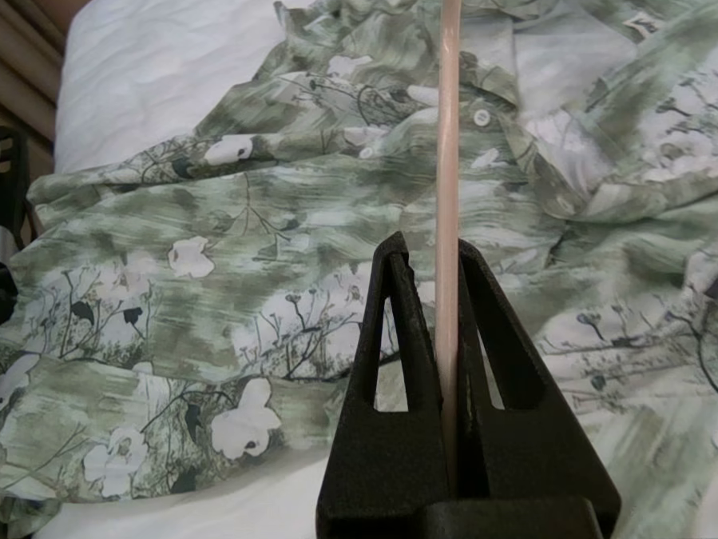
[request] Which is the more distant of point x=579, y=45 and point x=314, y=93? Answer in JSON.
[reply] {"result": "point x=314, y=93"}
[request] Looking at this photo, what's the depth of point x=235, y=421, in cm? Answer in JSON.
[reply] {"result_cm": 30.2}
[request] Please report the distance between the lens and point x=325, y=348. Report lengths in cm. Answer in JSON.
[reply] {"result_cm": 30.6}
